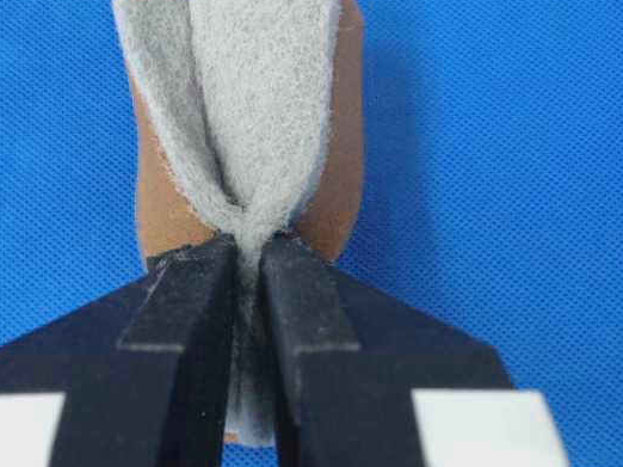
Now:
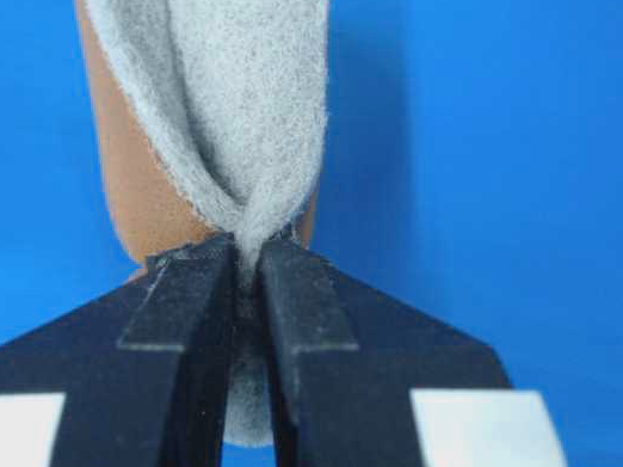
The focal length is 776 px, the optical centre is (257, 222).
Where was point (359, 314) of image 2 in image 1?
on the gripper
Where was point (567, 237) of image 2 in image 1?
out of view
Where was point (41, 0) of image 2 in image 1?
hidden
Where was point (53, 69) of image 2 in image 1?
hidden
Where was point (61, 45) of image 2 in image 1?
hidden
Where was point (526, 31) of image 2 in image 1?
out of view
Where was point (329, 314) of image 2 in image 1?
on the gripper
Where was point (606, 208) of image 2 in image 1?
out of view
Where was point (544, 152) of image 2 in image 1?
out of view
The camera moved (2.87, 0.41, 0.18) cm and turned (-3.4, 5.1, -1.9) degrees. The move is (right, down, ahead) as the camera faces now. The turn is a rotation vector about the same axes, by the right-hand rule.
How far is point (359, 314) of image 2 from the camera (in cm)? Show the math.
In image 1: it moves with the camera, so can't triangulate
Depth ≈ 9.5 cm
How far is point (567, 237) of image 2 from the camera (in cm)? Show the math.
In image 1: out of view, so can't triangulate
Depth ≈ 19.3 cm
